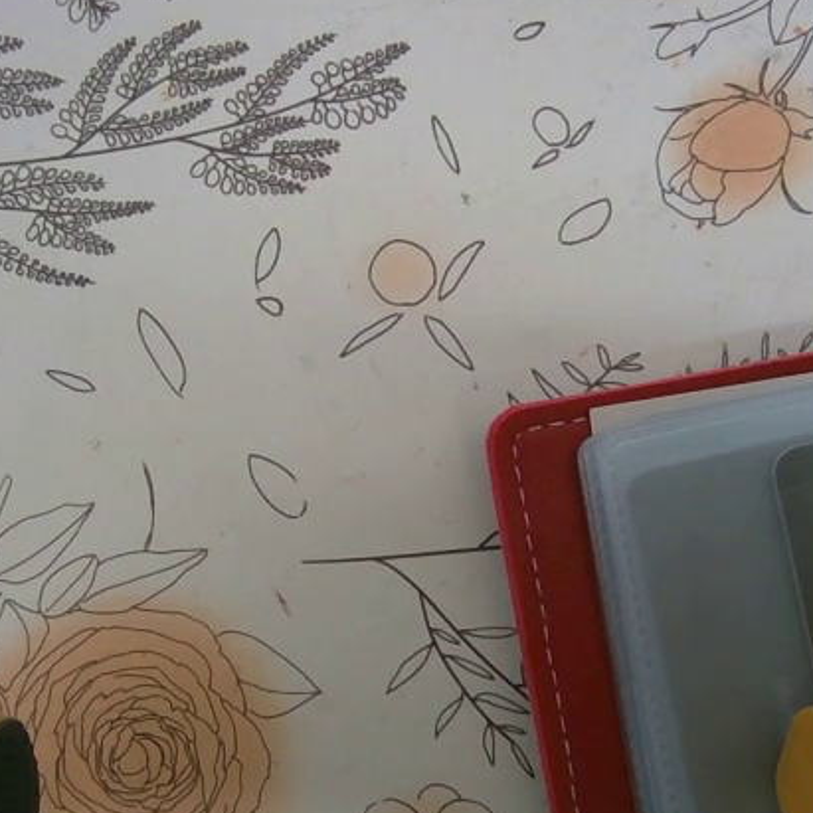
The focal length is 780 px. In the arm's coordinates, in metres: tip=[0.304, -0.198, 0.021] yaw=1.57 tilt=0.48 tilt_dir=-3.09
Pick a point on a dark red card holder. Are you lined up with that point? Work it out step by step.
Dark red card holder: pixel (537, 438)
Where the gripper would land: (408, 719)
Error right in the picture: about 0.017 m
Error up in the picture: about 0.038 m
Picture right, in the arm's axes = (cos(yaw), sin(yaw)) = (cos(1.57), sin(1.57)) = (0.001, 1.000)
Picture up, in the arm's axes = (-sin(yaw), cos(yaw)) = (-1.000, 0.001)
Move = error right * picture right + error up * picture up = 0.017 * (0.001, 1.000) + 0.038 * (-1.000, 0.001) = (-0.038, 0.017) m
New position = tip + move = (0.304, -0.198) + (-0.038, 0.017) = (0.266, -0.181) m
Length of the move = sqrt((-0.038)^2 + 0.017^2) = 0.042 m
Lined up (within 0.02 m)? 0.042 >= 0.02, so no
